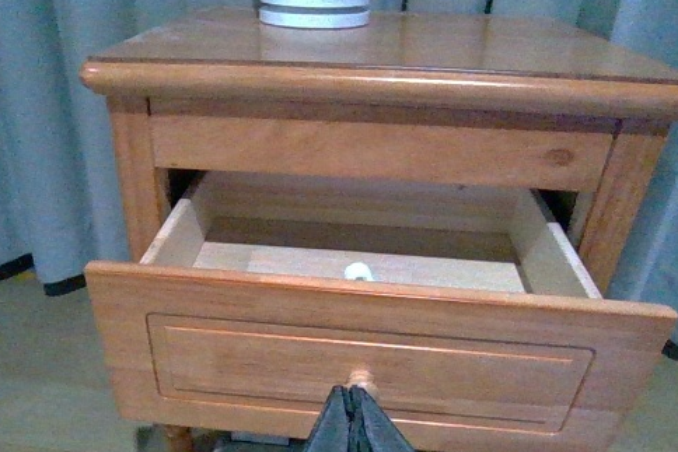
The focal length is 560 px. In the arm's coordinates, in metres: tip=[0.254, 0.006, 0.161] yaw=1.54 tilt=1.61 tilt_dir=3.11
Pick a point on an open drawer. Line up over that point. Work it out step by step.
Open drawer: pixel (198, 353)
Where the gripper would land: below the picture
Error right in the picture ≈ -0.070 m
Error up in the picture ≈ 0.248 m
Picture right, in the arm's axes = (cos(yaw), sin(yaw)) = (cos(1.54), sin(1.54)) = (0.031, 1.000)
Picture up, in the arm's axes = (-sin(yaw), cos(yaw)) = (-1.000, 0.031)
Move = error right · picture right + error up · picture up = -0.070 · (0.031, 1.000) + 0.248 · (-1.000, 0.031) = (-0.250, -0.062) m
Target = tip + move = (0.254, 0.006) + (-0.250, -0.062) = (0.004, -0.056) m
Distance to move = √((-0.250)² + (-0.062)²) = 0.258 m
Lined up before moving (within 0.02 m)? 0.258 ≥ 0.02, so no
